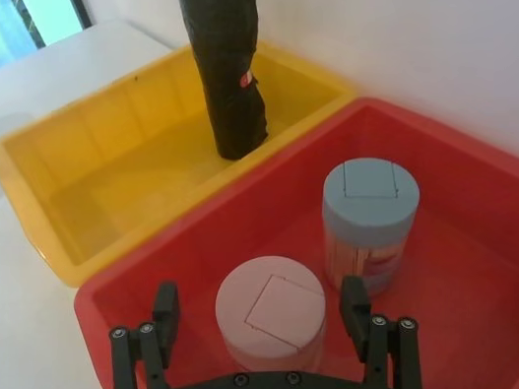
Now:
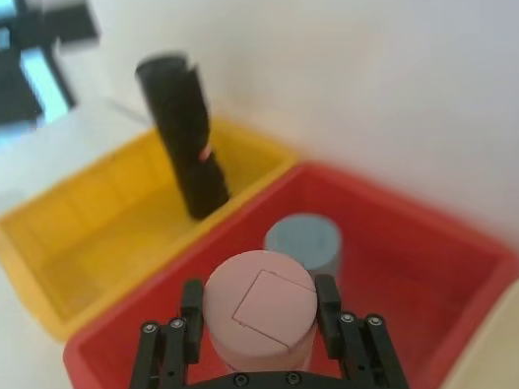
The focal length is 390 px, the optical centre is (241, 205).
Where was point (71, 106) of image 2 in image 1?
[86, 26]
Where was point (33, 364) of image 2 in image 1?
[40, 305]
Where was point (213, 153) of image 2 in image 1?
[254, 79]
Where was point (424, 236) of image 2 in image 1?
[515, 197]
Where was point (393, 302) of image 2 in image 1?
[458, 271]
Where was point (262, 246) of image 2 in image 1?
[306, 194]
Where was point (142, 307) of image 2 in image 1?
[167, 254]
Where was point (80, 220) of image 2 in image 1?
[95, 149]
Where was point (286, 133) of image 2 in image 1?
[342, 62]
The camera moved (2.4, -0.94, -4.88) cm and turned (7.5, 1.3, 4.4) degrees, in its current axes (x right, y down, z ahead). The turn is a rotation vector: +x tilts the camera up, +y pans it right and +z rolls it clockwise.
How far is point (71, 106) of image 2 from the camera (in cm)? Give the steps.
In image 1: (86, 26)
Lens distortion: small
With the camera's turn undone = (86, 26) rotated by (-7.5, -1.3, -4.4) degrees = (72, 95)
Shift in y = 95 - 106 = -11 px
Pixels from centre = 95 - 205 = -110 px
Depth = (focal length * move down - pixels from centre * move ahead) / shift = (390 * (-0.94) - (-110) * (-4.88)) / (-11) = (-366.6 - 536.8) / (-11) = -903.4 / (-11) = 82.1 cm
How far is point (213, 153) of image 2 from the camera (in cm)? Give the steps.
In image 1: (254, 79)
Lens distortion: small
With the camera's turn undone = (254, 79) rotated by (-7.5, -1.3, -4.4) degrees = (237, 133)
Shift in x = 237 - 213 = 24 px
Pixels from centre = 237 - 241 = -4 px
Depth = (focal length * move right - pixels from centre * move ahead) / shift = (390 * 2.4 - (-4) * (-4.88)) / 24 = (936 - 19.52) / 24 = 916.48 / 24 = 38.2 cm
